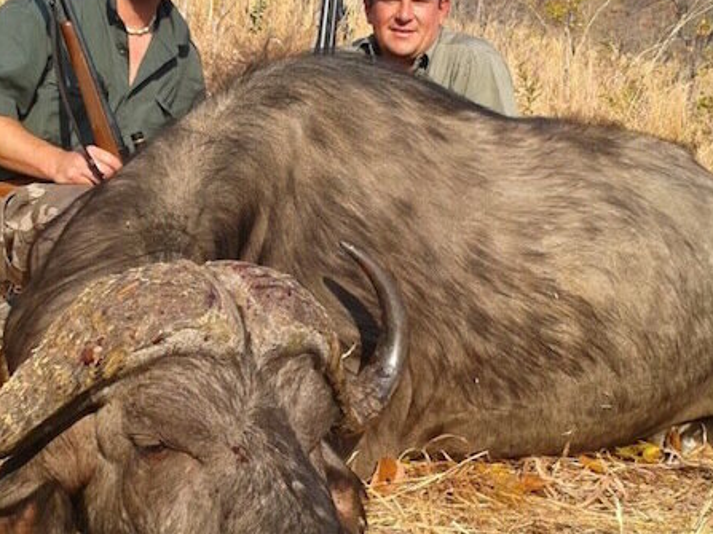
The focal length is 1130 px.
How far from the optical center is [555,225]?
4.21 metres

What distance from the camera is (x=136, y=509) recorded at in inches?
106

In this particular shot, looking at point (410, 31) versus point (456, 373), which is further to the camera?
point (410, 31)

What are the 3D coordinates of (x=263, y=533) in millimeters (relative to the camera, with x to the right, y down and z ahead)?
(-204, 589, 2476)

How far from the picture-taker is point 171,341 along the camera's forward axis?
2.59 m

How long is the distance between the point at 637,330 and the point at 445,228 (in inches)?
33.9

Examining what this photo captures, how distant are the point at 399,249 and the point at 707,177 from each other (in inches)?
65.9

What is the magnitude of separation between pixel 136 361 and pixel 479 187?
1893 mm

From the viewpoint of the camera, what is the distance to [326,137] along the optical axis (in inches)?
153

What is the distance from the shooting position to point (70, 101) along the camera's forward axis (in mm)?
5178

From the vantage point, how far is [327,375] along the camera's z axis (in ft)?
9.39

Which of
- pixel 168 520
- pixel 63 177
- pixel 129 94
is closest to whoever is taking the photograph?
pixel 168 520

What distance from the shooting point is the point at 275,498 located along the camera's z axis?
2.53 m

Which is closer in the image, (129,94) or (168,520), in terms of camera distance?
(168,520)

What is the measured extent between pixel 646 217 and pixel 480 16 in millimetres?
11453

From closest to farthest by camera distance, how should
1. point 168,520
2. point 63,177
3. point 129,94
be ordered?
point 168,520
point 63,177
point 129,94

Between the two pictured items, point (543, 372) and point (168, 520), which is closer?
point (168, 520)

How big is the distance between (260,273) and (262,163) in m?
0.84

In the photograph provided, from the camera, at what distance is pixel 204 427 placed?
8.46 ft

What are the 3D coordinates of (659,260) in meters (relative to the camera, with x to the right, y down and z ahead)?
(1.15, -0.02, 4.34)

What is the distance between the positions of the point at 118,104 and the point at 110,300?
9.51 feet

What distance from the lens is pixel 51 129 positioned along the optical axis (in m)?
5.19

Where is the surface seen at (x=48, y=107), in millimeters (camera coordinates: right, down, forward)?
(-1404, -727, 5158)
